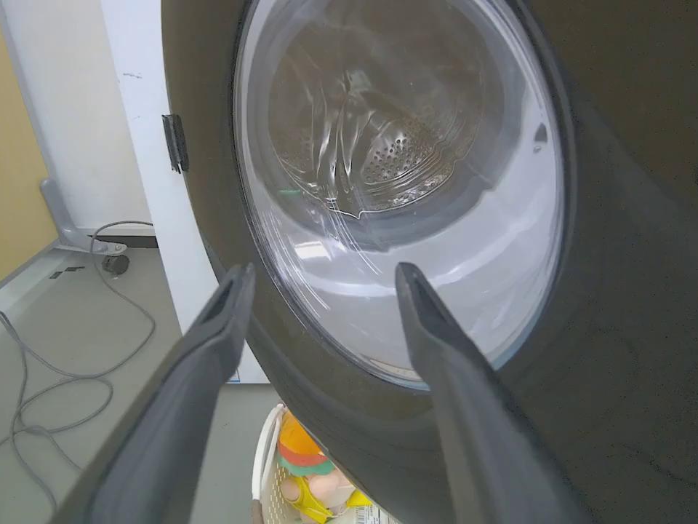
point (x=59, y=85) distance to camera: 0.82 metres
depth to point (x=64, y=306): 0.87 metres
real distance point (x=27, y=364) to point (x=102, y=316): 0.17 metres
